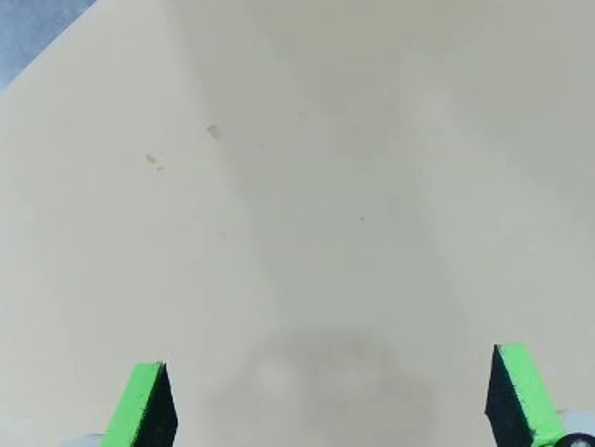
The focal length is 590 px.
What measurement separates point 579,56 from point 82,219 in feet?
1.413

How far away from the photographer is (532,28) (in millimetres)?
423

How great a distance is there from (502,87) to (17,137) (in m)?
0.431

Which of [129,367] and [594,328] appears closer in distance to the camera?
[594,328]

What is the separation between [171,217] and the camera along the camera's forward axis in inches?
18.32

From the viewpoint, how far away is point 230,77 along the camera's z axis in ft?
1.539

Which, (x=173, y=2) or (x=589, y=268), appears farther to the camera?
(x=173, y=2)

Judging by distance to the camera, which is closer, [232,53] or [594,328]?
[594,328]

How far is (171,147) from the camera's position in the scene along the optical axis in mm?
473

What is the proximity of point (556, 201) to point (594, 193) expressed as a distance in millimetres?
31

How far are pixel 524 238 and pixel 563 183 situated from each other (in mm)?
51

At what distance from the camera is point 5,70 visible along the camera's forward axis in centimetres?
157.5

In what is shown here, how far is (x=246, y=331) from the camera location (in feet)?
1.448

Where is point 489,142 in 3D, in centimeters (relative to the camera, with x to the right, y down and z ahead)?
(14.3, -5.8, 42.0)

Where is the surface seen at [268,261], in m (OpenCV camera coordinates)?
(-0.022, 0.029, 0.444)

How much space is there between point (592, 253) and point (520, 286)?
60mm

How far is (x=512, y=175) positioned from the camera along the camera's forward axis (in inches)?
16.30

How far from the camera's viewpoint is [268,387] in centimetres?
43.3

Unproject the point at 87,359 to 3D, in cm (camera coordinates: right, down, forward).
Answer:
(-17.5, 11.7, 46.6)

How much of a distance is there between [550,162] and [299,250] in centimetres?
19.9

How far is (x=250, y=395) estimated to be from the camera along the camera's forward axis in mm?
435
